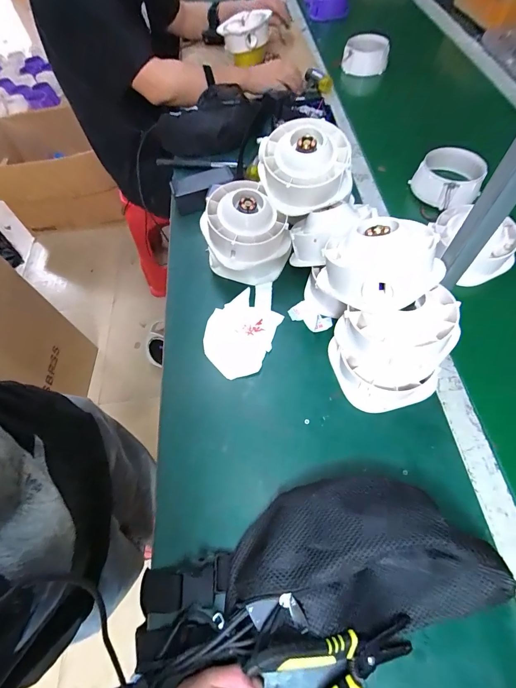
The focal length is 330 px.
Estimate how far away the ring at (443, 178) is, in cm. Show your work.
Opposite edges: (408, 181), (484, 180)
True span: about 14.9 cm
Span in pixels = sqrt((484 - 408)^2 + (181 - 180)^2) = 76 px
Distance = focal length * true span / span in pixels = 330 * 14.9 / 76 = 64.7 cm
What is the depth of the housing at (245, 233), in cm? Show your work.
Opposite edges: (245, 180), (245, 284)
True span: about 17.7 cm
Span in pixels = 284 - 180 = 104 px
Distance = focal length * true span / span in pixels = 330 * 17.7 / 104 = 56.2 cm
